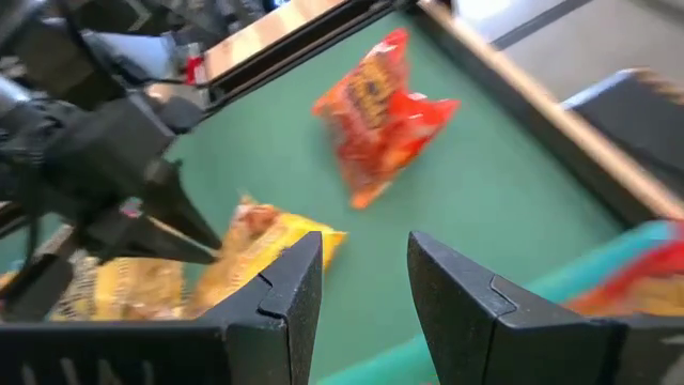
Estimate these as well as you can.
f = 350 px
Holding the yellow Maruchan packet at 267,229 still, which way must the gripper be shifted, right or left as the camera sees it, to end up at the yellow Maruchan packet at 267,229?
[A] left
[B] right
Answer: [A] left
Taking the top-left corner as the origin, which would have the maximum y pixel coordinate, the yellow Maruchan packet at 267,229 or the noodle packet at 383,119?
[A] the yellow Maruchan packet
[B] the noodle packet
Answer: [A] the yellow Maruchan packet
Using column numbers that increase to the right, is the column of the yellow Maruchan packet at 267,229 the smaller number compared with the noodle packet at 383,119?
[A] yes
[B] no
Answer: [A] yes
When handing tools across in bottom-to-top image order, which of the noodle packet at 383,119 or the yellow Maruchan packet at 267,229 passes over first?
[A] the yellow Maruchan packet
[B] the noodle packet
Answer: [A] the yellow Maruchan packet
